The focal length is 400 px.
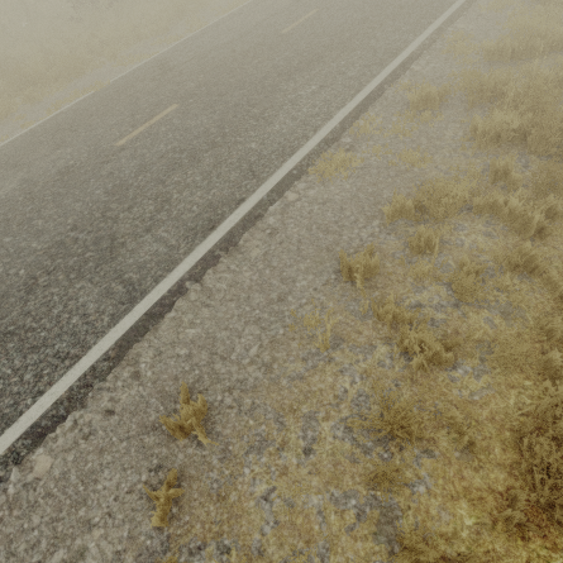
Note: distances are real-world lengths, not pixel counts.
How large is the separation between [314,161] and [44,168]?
5317mm

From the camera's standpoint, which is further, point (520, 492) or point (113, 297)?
point (113, 297)

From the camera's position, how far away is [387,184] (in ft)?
20.1

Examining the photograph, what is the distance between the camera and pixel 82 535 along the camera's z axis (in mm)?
3459

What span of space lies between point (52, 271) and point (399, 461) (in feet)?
16.4

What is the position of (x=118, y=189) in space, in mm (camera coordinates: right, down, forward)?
(-2814, -1586, 6741)

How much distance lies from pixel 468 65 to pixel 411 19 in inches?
106

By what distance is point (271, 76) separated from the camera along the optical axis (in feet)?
29.2

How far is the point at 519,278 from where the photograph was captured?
185 inches

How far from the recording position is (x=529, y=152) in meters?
6.12

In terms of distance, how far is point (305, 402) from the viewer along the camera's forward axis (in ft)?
13.1

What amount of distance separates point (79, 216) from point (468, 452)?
6.15 metres

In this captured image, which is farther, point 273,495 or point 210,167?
point 210,167

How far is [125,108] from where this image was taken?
9.10 metres

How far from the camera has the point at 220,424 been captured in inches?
156

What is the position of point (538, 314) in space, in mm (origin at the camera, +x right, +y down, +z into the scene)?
(2667, 340, 4433)

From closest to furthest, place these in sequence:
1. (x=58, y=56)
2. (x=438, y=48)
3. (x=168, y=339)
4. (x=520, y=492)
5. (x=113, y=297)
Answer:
(x=520, y=492) < (x=168, y=339) < (x=113, y=297) < (x=438, y=48) < (x=58, y=56)

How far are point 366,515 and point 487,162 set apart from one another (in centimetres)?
511

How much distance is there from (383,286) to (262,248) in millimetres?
1723

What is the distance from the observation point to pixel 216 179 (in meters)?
6.56

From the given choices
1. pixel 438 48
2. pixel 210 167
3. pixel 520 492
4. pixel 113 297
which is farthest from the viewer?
pixel 438 48

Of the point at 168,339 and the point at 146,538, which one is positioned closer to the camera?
the point at 146,538

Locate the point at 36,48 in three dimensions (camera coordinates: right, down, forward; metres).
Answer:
(-9.04, -8.55, 14.18)
